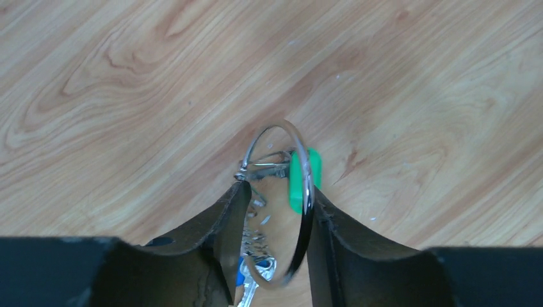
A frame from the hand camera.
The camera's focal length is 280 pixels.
Is the green-tagged key at a distance of less than 2 centimetres from the tips of the gripper fingers? Write 1 for yes and 0 for no. -> 0
